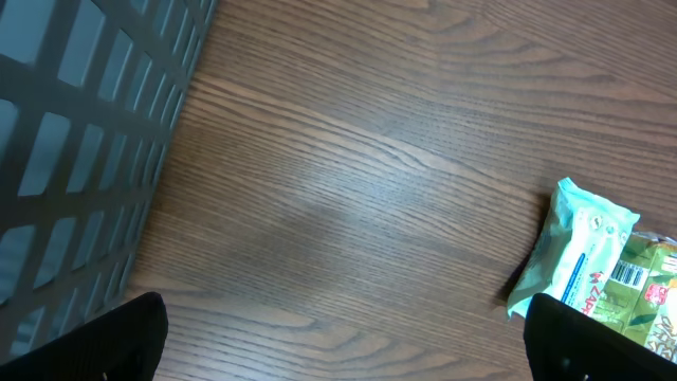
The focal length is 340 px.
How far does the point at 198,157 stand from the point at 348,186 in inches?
4.79

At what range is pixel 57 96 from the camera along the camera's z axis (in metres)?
0.104

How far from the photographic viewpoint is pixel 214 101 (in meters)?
0.271

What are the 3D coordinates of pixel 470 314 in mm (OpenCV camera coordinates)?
(113, 107, 298)

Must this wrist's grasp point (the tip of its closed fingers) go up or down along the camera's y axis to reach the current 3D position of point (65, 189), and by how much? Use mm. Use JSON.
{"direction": "up", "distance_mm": 34}

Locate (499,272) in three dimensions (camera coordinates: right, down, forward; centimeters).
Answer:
(14.0, 7.1, 30.0)

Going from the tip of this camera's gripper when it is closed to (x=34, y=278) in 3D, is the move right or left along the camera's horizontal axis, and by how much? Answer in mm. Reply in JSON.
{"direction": "left", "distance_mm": 107}

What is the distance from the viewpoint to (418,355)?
11.57 inches

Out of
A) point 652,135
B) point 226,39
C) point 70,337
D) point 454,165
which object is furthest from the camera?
point 652,135

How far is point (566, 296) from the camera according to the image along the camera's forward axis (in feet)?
0.903

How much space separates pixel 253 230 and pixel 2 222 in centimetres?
18.2

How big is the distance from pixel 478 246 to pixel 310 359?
172 millimetres

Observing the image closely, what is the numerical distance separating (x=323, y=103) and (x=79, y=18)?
0.190 meters

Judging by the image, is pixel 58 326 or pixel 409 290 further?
pixel 409 290

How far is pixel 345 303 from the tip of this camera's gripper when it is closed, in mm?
200

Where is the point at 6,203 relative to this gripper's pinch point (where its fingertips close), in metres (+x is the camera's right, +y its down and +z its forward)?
(-0.095, -0.030, 0.002)

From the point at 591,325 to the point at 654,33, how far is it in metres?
0.377

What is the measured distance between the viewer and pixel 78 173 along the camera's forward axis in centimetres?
12.9

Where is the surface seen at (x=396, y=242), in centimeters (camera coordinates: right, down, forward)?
(4.7, 4.3, 28.9)

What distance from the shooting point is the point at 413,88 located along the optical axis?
0.288m

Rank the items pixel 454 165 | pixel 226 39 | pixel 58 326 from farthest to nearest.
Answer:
1. pixel 454 165
2. pixel 226 39
3. pixel 58 326

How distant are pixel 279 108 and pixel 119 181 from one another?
0.139 metres

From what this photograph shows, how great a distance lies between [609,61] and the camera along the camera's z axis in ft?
1.009

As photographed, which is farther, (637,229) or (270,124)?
(637,229)

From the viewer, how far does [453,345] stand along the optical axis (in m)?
0.297

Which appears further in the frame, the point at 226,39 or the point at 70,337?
the point at 226,39

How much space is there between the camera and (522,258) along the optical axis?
0.302 m
